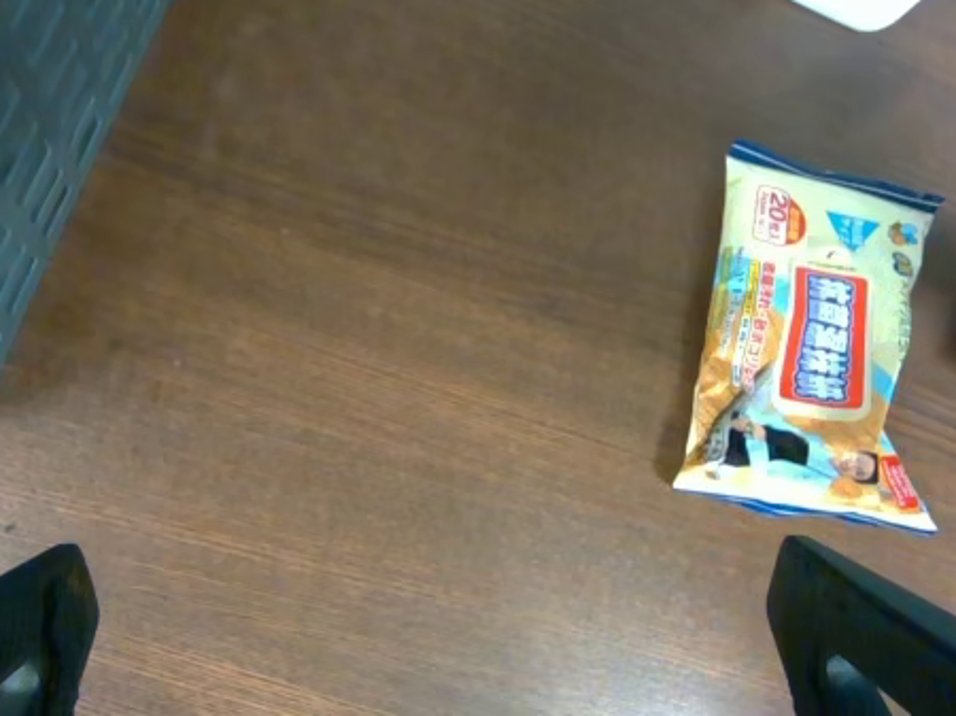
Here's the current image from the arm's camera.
Prompt: How far is the packet at (791, 453) laterally from where the fingertips are? Reply in plain English.
Response: 19.7 centimetres right, roughly.

Prompt: How far forward is the packet at (791, 453), measured from the fingertips along where the gripper points? Reply in plain English.
Response: I'd say 24.3 centimetres.

